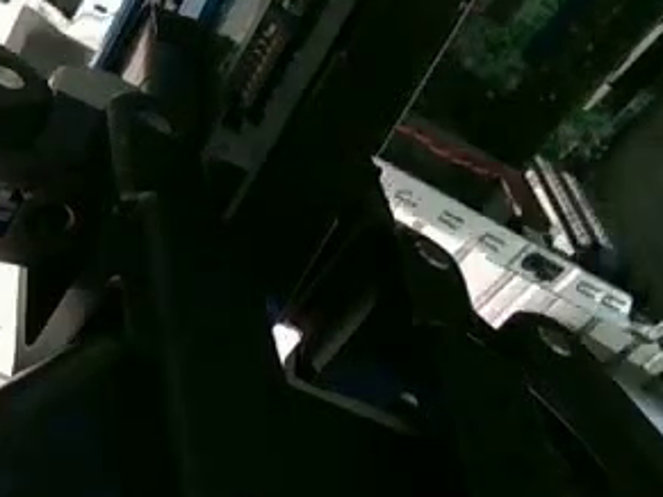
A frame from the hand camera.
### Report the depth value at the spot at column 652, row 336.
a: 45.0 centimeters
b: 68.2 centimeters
a

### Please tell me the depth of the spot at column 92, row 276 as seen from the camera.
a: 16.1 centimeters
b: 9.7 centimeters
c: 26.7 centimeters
b

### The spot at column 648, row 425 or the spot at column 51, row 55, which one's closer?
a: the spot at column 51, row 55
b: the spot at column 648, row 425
b

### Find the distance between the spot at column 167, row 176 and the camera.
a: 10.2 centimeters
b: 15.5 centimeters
a

